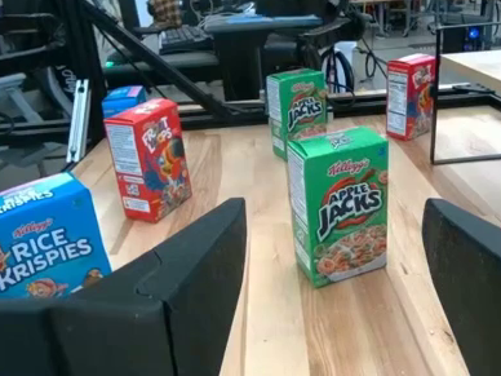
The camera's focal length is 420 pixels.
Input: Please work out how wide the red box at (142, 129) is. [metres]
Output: I'd put it at 0.075 m.
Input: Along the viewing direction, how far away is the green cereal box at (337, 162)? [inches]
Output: It's roughly 12.5 in from the lens.
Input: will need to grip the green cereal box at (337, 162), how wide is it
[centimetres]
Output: About 7.9 cm.
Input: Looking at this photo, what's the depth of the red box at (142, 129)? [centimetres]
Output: 43.5 cm or so.
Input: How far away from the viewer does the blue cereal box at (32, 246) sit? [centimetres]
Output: Close to 26.8 cm.
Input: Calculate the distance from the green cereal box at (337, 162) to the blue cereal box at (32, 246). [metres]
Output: Somewhere around 0.213 m.
